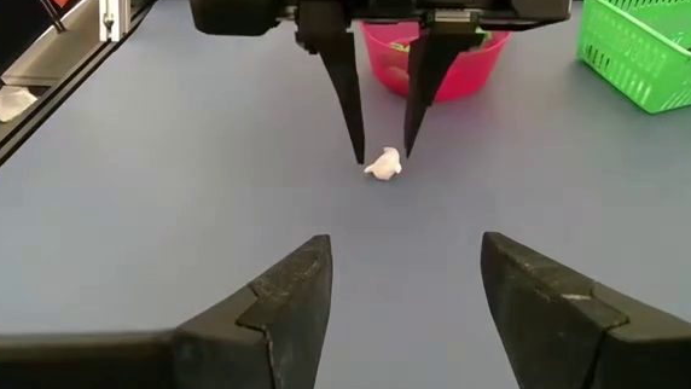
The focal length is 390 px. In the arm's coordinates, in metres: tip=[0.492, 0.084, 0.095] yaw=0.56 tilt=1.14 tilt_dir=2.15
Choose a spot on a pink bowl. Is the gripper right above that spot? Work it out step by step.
Pink bowl: at (470, 70)
Where the gripper would land: (397, 378)
Offset right in the image: about 0.062 m
Offset up in the image: about 0.200 m
Image right, in the arm's axes = (cos(yaw), sin(yaw)) = (cos(0.56), sin(0.56)) = (0.847, 0.531)
Image up, in the arm's axes = (-sin(yaw), cos(yaw)) = (-0.531, 0.847)
Move = offset right * image right + offset up * image up = 0.062 * (0.847, 0.531) + 0.200 * (-0.531, 0.847) = (-0.054, 0.202) m
Target = tip + move = (0.492, 0.084) + (-0.054, 0.202) = (0.438, 0.286) m
Distance to move = sqrt((-0.054)^2 + 0.202^2) = 0.209 m
Lined up (within 0.02 m)? 0.209 >= 0.02, so no
